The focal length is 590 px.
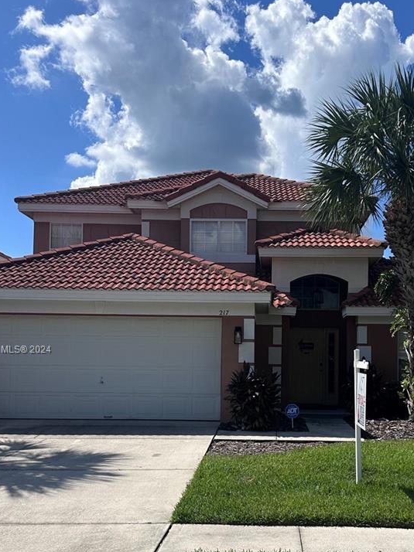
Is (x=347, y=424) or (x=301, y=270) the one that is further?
(x=301, y=270)

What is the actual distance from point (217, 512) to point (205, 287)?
24.6ft

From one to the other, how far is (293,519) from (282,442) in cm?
458

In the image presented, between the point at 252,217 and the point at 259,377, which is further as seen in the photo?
the point at 252,217

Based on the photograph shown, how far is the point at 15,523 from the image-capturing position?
6689 mm

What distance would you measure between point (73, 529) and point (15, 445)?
493 cm

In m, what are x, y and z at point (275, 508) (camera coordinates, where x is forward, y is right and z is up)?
(6.76, 0.81, -2.79)

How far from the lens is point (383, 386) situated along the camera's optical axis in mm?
14629

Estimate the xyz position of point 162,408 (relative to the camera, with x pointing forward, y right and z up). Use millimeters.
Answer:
(13816, -1046, -3147)

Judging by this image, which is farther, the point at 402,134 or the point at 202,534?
the point at 402,134

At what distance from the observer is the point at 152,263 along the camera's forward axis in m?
15.3

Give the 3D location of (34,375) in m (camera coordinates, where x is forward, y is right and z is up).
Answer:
(14.12, -4.06, -2.37)

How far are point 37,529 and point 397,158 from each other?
10145mm

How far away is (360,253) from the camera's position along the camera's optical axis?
1657cm

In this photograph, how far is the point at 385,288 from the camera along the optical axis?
1452 centimetres

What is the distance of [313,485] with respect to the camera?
766 cm

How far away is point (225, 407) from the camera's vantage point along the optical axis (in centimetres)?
1351

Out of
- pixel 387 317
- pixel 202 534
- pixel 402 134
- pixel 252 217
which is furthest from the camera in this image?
pixel 252 217

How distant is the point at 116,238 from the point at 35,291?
3.73 metres

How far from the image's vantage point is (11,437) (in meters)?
11.7

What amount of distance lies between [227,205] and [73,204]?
5585mm

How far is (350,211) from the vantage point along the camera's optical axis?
1364 centimetres

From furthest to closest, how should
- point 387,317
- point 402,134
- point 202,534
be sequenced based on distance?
point 387,317
point 402,134
point 202,534
